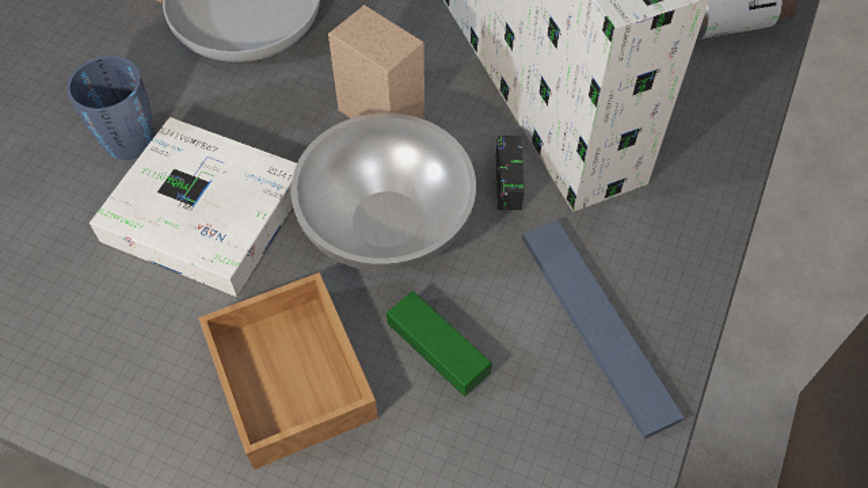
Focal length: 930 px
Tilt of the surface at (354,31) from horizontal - 0 degrees
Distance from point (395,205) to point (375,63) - 0.114 m
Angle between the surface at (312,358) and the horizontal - 0 degrees
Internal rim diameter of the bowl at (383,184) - 0.129 m
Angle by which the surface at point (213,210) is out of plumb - 90 degrees
